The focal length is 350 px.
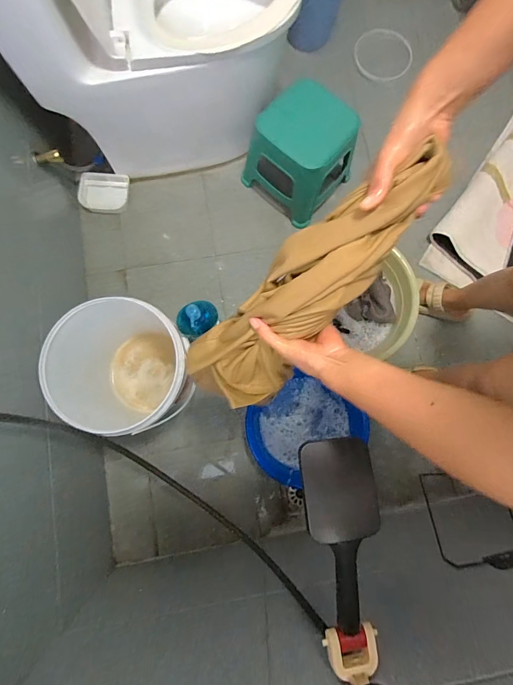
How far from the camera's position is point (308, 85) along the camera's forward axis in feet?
2.985

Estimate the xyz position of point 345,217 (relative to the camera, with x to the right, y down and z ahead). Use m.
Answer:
(0.097, -0.136, 0.376)

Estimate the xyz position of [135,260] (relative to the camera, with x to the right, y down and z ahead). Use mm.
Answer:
(-384, -262, 1108)

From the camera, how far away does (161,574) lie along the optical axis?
2.720ft

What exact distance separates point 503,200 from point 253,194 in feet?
2.651

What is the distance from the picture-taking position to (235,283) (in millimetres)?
1101

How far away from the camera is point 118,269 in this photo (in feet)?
3.615

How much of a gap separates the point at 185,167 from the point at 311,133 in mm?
436

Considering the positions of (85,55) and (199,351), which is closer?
(199,351)

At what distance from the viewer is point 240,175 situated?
1.148 m

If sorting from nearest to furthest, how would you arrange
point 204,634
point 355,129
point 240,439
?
point 204,634 < point 355,129 < point 240,439

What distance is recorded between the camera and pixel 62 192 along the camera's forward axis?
1.118 metres

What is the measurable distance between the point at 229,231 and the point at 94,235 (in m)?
0.435

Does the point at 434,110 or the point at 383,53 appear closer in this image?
the point at 434,110

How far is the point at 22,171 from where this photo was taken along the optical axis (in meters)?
1.004

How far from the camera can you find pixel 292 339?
17.28 inches

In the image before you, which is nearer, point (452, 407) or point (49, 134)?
point (452, 407)

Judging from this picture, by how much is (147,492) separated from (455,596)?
0.757 metres

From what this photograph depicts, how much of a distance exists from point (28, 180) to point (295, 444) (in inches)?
43.56

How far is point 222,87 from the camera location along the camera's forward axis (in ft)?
2.888

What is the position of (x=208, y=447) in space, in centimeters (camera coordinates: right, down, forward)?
(-14.3, 31.4, 105.6)

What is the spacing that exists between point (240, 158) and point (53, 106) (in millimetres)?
540

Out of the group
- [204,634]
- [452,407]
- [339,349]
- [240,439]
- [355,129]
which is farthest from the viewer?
[240,439]
